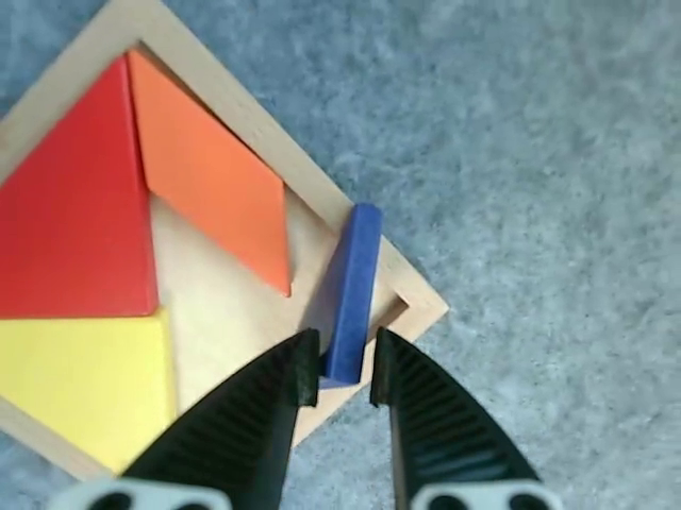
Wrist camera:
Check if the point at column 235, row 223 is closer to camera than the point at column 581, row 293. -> yes
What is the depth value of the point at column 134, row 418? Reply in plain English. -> 6 inches from the camera.
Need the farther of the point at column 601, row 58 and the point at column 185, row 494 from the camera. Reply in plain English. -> I'd go with the point at column 601, row 58.
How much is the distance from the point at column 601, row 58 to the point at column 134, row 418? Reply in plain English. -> It's about 7 inches.
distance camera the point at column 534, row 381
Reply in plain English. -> 7 inches, roughly.
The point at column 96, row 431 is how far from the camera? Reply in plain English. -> Its depth is about 6 inches.
